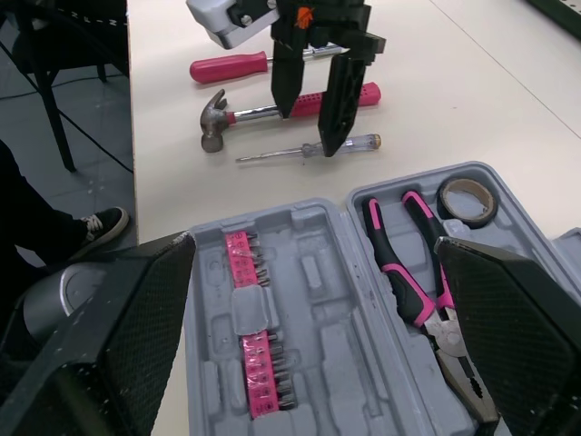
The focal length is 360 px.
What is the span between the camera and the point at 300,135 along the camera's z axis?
1.096ft

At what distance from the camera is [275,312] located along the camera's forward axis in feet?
0.733

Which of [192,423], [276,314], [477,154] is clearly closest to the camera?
[192,423]

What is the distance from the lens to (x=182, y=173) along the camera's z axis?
32.1 cm

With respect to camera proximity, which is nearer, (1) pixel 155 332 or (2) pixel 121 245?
(1) pixel 155 332

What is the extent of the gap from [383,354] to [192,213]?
0.182 meters

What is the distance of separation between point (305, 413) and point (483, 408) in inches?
3.67

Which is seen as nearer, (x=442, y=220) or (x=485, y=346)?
(x=485, y=346)

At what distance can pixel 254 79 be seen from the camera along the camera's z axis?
38.9 centimetres

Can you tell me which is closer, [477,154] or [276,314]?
[276,314]

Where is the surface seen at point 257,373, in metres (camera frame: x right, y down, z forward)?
(-0.020, 0.088, 0.202)

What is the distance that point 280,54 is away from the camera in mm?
257

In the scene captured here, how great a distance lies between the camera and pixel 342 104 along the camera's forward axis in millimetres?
258

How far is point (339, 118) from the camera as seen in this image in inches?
10.40

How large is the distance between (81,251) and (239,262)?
3.341 feet

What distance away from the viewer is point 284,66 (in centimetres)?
26.4

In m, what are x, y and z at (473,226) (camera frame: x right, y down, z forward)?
(0.128, 0.005, 0.250)

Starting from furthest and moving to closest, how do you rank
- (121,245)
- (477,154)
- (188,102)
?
(121,245), (188,102), (477,154)

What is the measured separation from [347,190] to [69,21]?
1151mm

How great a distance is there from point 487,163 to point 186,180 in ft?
0.843

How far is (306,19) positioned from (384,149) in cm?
13.5

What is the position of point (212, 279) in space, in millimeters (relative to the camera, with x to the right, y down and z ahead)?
(-56, 42, 252)

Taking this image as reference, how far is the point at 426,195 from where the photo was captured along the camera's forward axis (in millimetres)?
267
